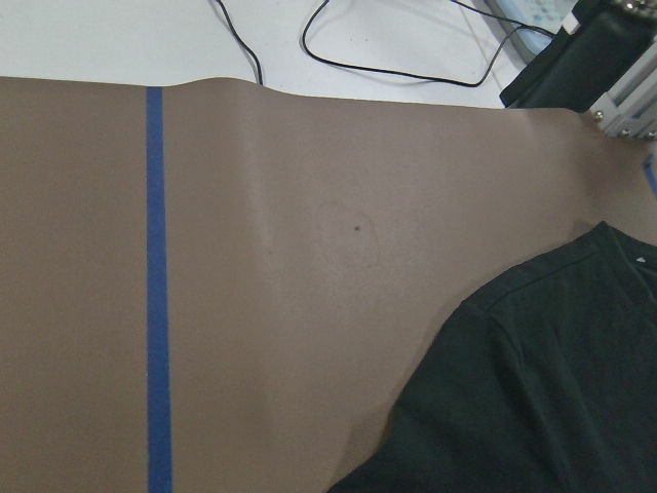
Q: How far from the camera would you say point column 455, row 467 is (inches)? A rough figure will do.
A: around 9 in
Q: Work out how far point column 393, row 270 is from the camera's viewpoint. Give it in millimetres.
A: around 293 mm
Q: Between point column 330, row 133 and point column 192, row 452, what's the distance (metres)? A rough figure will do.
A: around 0.22 m
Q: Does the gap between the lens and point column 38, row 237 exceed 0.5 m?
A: no
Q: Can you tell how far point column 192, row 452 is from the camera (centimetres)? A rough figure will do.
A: around 22 cm
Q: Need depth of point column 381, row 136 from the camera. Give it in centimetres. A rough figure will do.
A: around 35 cm
